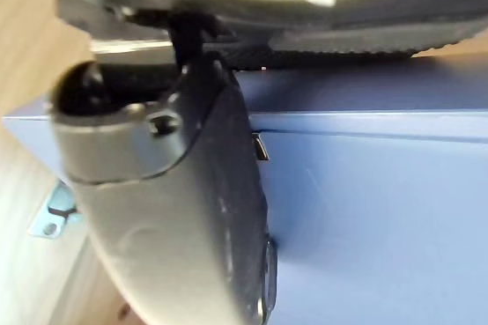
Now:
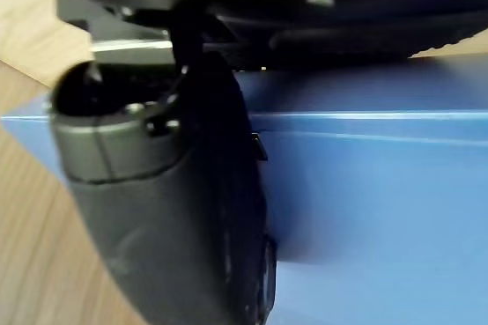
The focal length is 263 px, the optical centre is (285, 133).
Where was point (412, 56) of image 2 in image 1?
on the gripper
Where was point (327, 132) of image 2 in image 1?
moved
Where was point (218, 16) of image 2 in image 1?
on the gripper
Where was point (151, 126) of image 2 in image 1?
on the gripper
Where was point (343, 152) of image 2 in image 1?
moved
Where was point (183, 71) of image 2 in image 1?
on the gripper
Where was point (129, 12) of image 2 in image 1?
on the gripper
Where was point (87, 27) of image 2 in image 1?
on the gripper
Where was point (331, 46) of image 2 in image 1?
on the gripper
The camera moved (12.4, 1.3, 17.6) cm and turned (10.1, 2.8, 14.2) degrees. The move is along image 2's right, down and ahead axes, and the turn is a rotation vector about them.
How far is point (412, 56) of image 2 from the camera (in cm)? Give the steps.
Match in image 1: it moves with the camera, so can't triangulate
Estimated depth ≈ 8.9 cm
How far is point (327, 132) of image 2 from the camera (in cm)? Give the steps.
Match in image 1: it moved, so can't triangulate
Estimated depth ≈ 6.5 cm
